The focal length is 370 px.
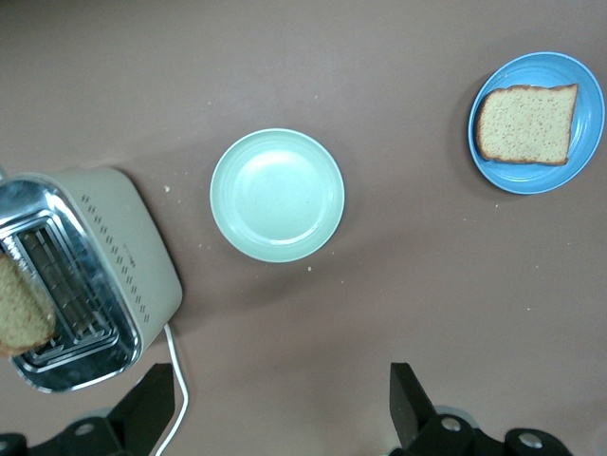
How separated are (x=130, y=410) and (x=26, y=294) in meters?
0.394

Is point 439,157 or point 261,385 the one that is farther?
point 261,385

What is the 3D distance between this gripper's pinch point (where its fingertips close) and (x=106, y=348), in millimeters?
349

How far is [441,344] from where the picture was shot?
62.7 cm

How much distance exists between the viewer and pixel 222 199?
551 millimetres

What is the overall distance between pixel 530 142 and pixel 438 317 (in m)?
0.305

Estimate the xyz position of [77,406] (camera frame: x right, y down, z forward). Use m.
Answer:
(-0.405, 0.307, 0.644)

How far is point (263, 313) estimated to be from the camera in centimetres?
60.8

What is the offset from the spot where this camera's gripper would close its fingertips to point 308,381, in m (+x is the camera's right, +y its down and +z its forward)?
(0.014, 0.197, 0.473)

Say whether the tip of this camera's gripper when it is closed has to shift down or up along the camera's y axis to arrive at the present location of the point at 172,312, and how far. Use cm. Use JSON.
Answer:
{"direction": "down", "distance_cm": 5.6}

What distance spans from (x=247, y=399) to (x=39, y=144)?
0.525m

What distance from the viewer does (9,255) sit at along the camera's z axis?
15.83 inches

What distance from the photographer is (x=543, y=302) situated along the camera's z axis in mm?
614

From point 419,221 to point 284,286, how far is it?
240 millimetres

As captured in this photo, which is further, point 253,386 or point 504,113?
point 253,386

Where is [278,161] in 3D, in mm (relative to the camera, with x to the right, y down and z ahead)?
(-42, -105, 546)

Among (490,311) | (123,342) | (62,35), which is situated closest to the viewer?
(123,342)

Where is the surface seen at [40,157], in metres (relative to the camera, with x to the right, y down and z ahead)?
(-0.399, -0.112, 0.545)

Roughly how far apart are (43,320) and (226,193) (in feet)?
0.907

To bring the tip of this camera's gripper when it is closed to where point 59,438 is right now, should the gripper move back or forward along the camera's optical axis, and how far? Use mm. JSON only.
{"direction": "back", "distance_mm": 64}

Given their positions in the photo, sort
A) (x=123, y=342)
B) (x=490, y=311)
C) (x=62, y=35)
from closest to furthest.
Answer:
(x=123, y=342) < (x=62, y=35) < (x=490, y=311)

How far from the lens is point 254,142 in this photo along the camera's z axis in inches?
20.91

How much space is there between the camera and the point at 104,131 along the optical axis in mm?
540

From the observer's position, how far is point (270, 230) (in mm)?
570

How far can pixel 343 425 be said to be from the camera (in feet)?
2.160

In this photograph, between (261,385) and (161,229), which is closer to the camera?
(161,229)

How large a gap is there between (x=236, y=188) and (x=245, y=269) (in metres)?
0.131
